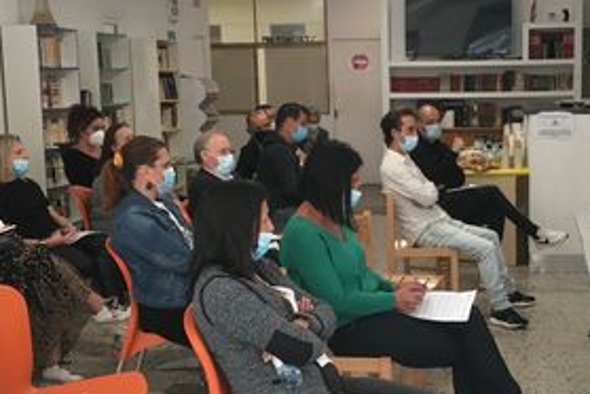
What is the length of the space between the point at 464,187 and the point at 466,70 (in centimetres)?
447

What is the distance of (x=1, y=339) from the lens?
3.22m

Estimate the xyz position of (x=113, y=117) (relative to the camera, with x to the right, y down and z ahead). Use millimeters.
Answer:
(-1684, -736, 10035)

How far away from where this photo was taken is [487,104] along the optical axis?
11852 millimetres

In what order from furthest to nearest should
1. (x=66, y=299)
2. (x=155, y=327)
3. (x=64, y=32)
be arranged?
1. (x=64, y=32)
2. (x=66, y=299)
3. (x=155, y=327)

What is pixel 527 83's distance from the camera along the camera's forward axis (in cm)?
1171

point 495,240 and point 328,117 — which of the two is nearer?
point 495,240

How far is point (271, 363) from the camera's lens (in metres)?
2.85

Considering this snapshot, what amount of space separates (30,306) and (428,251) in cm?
223

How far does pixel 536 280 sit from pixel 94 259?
3000 mm

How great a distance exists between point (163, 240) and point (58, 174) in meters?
4.76

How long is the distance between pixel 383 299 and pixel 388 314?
0.11m

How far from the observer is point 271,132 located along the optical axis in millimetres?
7759

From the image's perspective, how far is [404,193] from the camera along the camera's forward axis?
5.97 meters

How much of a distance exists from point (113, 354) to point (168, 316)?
1.57 metres

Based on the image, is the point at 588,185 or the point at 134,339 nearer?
the point at 134,339

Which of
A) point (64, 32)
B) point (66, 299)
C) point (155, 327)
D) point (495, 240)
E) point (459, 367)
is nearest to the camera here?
point (459, 367)

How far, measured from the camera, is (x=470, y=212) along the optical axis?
24.2 feet

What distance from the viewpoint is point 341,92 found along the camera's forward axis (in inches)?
577

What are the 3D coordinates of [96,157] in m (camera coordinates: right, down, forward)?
(-1.35, -0.26, 7.34)

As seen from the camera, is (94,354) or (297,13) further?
(297,13)

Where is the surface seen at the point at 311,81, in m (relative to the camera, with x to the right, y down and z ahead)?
(0.25, -1.63, 14.82)

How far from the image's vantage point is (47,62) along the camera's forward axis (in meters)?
8.47
